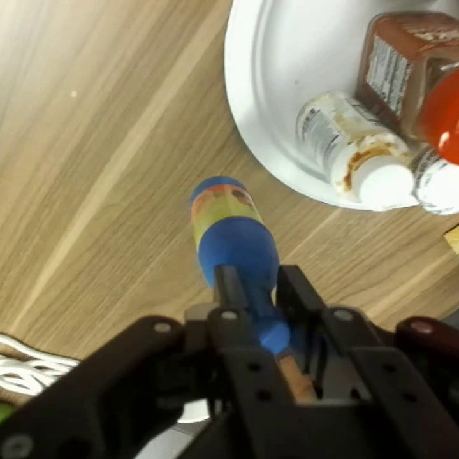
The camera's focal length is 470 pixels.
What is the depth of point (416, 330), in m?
0.12
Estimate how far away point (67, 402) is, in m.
0.09
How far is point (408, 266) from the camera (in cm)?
39.3
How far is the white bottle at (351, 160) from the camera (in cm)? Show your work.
Physical size ≈ 3.9 cm
Opposite edges: (331, 184), (383, 125)
Size in the image = √((383 − 331)² + (184 − 125)²) = 79 px
Depth = focal length × physical size / size in the image = 470 × 3.9 / 79 = 23.2 cm
